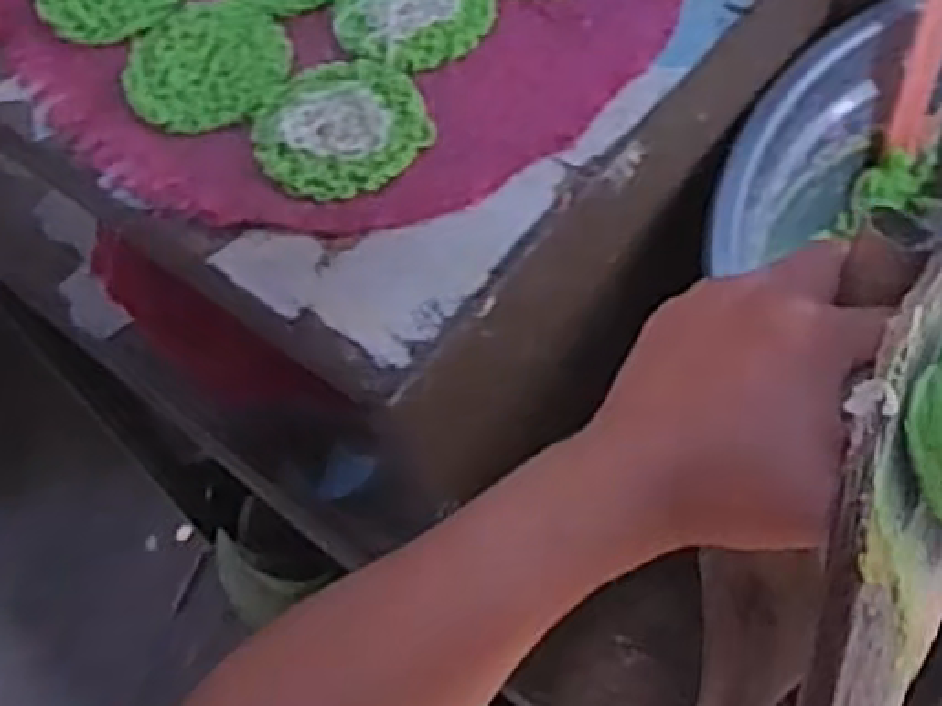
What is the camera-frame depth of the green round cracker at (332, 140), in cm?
56.6
